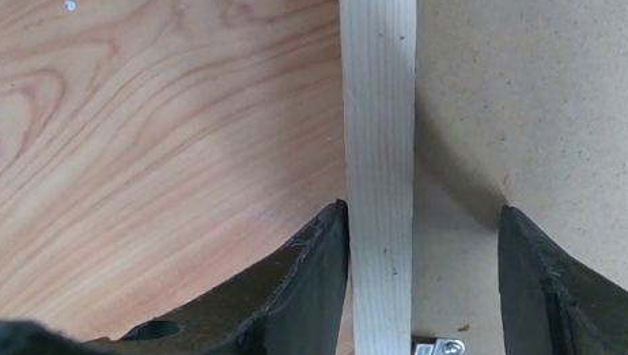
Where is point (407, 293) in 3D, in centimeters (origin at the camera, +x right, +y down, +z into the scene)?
(3.1, 3.8, 19.2)

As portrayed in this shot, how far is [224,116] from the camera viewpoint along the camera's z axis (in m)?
0.180

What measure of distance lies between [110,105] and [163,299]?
0.068 m

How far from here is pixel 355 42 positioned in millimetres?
158

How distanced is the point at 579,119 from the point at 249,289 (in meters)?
0.123

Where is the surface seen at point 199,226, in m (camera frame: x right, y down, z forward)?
(-0.035, 0.015, 0.197)

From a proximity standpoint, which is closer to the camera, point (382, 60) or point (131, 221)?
point (382, 60)

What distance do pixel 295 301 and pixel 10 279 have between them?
0.498 feet

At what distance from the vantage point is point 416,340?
0.213 m

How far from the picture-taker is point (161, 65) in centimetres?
17.6

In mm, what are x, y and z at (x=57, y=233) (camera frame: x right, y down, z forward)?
(-78, 17, 202)

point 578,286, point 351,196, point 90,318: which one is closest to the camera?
point 578,286

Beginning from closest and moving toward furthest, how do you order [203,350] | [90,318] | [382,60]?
[203,350] → [382,60] → [90,318]

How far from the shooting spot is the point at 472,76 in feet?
0.550

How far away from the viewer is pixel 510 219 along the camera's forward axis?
0.427ft

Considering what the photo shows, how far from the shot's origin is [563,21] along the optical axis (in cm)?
15.8

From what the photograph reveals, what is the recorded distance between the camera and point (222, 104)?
0.179 metres

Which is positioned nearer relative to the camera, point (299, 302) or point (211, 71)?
point (299, 302)

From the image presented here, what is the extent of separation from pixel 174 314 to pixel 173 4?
106 millimetres

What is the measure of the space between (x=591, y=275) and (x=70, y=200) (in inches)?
6.24

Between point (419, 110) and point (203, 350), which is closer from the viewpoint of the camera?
point (203, 350)

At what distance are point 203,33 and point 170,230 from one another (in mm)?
65

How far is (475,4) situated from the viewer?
0.520ft
